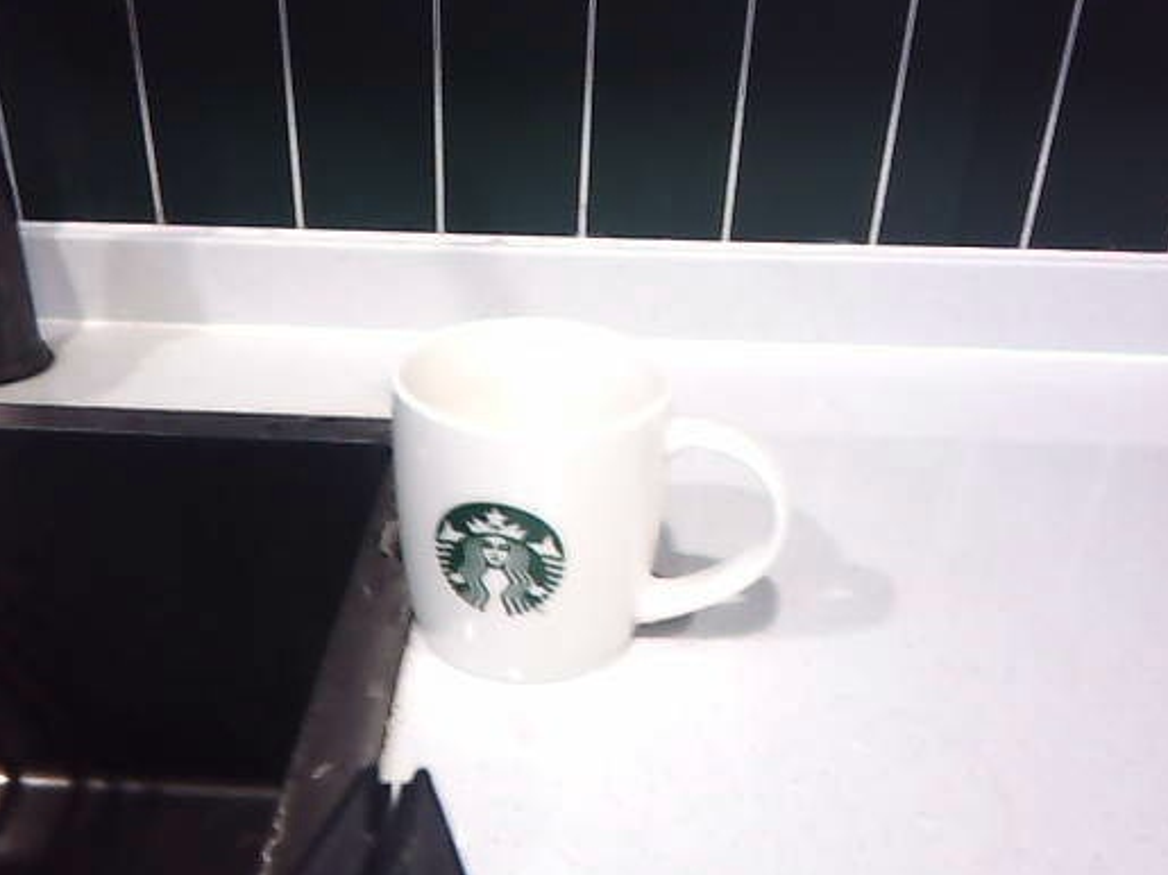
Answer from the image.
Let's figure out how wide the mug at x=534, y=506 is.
11.5cm
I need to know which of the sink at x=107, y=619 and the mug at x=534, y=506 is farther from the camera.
The sink
